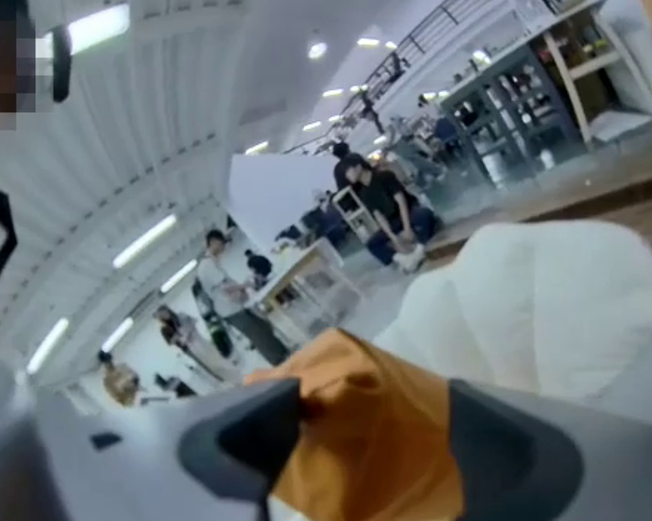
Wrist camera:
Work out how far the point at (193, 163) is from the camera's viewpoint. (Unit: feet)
Around 9.4 ft.
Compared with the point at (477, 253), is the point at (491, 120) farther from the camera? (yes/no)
Yes.
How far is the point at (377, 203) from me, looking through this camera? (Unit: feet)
Around 6.6 ft.
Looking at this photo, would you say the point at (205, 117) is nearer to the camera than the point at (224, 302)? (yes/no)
No.
